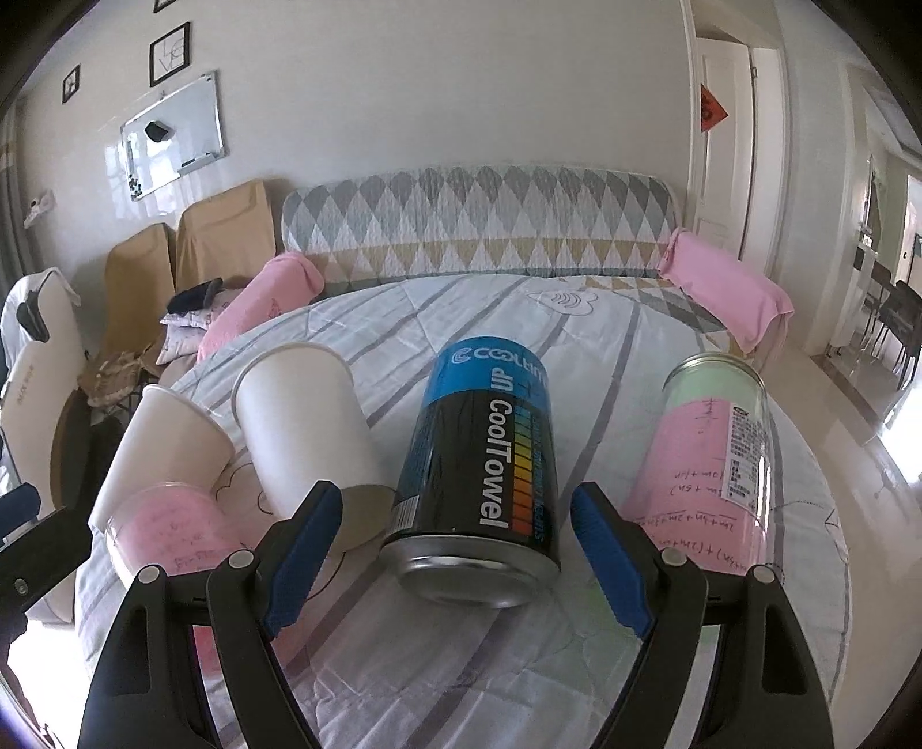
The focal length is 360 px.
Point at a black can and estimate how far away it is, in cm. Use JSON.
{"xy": [472, 532], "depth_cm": 9.4}
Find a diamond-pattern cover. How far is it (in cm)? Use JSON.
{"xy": [437, 219], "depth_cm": 109.1}
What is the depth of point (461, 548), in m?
0.094
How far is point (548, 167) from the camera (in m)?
1.109
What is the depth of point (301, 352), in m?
0.163
